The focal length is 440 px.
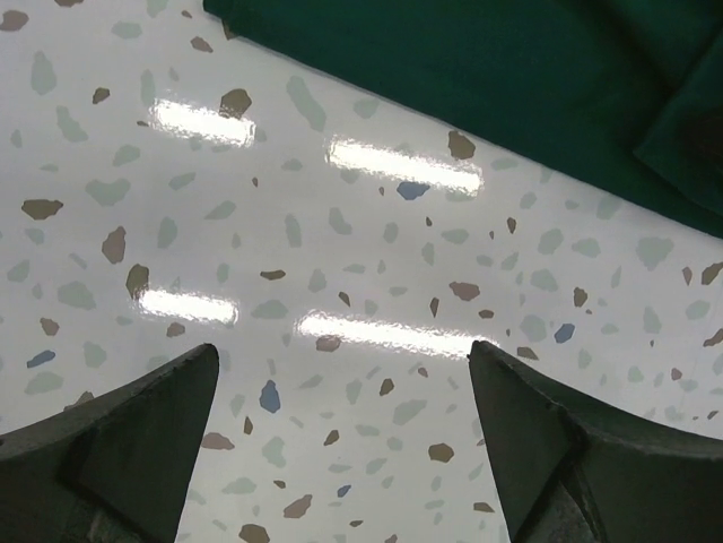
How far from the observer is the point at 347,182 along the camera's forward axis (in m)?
0.254

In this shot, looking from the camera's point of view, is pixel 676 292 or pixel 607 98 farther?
pixel 676 292

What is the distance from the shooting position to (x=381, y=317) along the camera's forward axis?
0.899ft

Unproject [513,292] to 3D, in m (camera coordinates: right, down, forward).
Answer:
(0.094, 0.011, 0.285)

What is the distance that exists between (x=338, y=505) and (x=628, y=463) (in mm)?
272

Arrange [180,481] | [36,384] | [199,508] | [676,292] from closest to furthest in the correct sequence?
[180,481] < [36,384] < [199,508] < [676,292]

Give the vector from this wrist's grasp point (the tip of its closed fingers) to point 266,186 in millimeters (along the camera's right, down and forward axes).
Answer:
(-50, -74, 99)

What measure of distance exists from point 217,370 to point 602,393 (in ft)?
0.915

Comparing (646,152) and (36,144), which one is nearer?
(36,144)

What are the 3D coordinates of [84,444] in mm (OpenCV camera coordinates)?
(-49, 29, 75)

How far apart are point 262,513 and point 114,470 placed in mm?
235

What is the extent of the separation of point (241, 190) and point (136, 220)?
0.059m

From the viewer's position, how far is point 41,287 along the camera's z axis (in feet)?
0.781

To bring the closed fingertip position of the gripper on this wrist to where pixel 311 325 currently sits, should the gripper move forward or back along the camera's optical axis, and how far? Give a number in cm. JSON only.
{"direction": "forward", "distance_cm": 11.9}

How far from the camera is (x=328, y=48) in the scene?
0.236 m

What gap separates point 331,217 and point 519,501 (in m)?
0.185

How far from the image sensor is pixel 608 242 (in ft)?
0.951

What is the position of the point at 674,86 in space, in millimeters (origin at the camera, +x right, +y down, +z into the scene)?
(174, -107, 247)

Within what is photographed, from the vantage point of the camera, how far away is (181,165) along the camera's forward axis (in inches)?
9.37

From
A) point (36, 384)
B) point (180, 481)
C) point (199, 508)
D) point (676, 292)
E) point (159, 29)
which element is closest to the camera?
point (180, 481)

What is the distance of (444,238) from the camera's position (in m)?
0.271

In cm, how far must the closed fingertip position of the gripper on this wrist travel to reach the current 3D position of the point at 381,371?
13.9

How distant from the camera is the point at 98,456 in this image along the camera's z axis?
0.261ft

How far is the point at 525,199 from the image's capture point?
0.901ft

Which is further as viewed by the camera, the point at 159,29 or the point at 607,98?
the point at 607,98

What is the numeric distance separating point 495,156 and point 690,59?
0.368 ft

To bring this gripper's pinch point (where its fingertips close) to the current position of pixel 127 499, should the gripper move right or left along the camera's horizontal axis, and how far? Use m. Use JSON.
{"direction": "left", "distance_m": 0.041}
